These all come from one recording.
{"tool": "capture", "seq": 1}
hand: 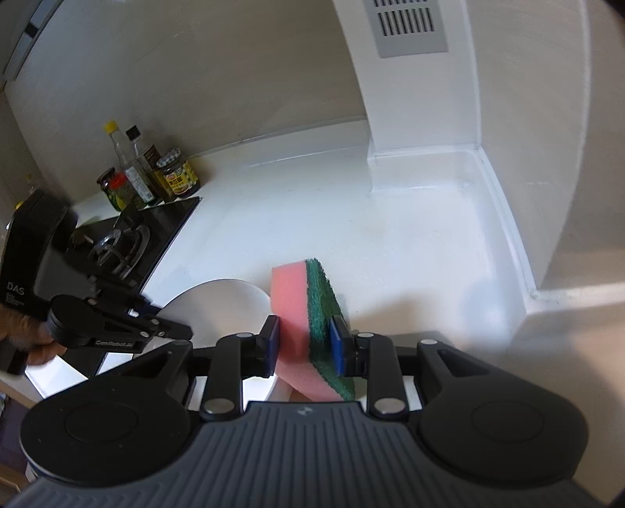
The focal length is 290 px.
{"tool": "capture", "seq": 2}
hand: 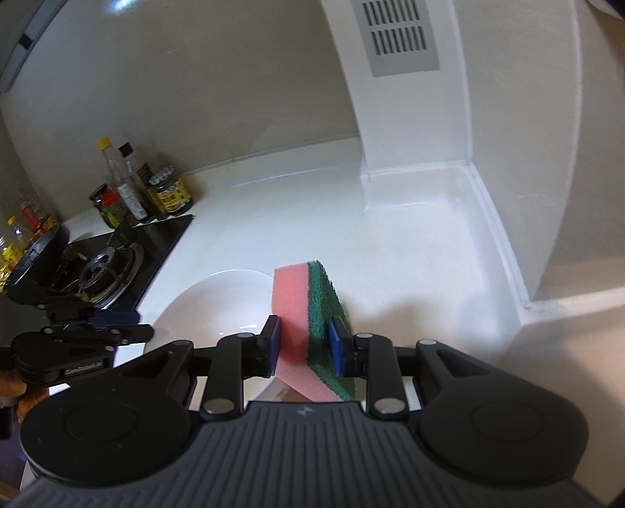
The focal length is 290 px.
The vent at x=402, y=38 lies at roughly 250 mm from the camera.
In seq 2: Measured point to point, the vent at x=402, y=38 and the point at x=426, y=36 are 29 mm apart.
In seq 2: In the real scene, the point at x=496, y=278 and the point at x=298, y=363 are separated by 215 mm, point to point.
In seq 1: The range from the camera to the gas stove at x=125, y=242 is 500 mm.
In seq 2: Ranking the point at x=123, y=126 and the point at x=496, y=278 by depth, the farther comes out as the point at x=123, y=126.
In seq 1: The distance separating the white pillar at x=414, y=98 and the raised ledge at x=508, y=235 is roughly 198 mm.
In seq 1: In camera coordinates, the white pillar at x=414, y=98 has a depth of 299 mm.
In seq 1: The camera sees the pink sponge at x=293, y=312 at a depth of 139 mm.
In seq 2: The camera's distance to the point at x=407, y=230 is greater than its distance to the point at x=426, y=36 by 123 mm.
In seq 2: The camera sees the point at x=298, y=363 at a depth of 130 mm.
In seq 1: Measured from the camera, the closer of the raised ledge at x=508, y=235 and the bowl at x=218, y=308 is the raised ledge.
